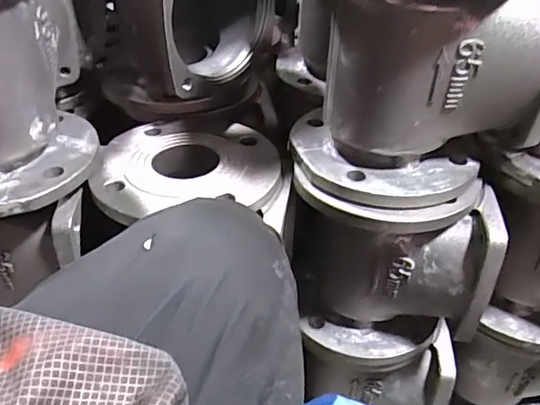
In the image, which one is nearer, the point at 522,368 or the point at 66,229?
the point at 66,229

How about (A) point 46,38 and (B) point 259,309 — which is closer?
(B) point 259,309

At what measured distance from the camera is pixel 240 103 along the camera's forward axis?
61.4cm

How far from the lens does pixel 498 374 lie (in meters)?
0.637

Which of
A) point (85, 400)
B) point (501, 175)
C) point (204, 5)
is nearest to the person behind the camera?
point (85, 400)

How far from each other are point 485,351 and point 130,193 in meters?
0.459

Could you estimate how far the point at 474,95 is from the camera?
42.1 cm

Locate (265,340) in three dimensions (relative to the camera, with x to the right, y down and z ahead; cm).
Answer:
(-0.3, 7.9, 30.2)

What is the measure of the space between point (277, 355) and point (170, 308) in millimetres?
72

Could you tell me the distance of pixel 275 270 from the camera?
1.014ft

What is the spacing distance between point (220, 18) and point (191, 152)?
0.176 m

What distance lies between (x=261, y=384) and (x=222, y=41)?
1.386 ft

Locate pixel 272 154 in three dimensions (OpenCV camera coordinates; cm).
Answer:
(0.2, -4.7, 51.6)

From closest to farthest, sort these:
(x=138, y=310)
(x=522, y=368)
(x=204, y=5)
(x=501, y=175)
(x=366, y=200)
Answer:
(x=138, y=310), (x=366, y=200), (x=501, y=175), (x=204, y=5), (x=522, y=368)

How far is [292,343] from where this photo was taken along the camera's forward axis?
0.311 m

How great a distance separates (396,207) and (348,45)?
139mm

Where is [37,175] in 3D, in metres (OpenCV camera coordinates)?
(-0.204, -0.024, 0.461)

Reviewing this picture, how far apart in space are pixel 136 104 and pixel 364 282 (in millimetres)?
309

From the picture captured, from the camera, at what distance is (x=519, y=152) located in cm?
47.7

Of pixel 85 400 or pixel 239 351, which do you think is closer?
pixel 85 400

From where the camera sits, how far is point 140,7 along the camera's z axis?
1.762 feet

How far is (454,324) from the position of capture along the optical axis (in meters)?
0.540

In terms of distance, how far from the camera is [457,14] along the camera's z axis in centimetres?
38.3
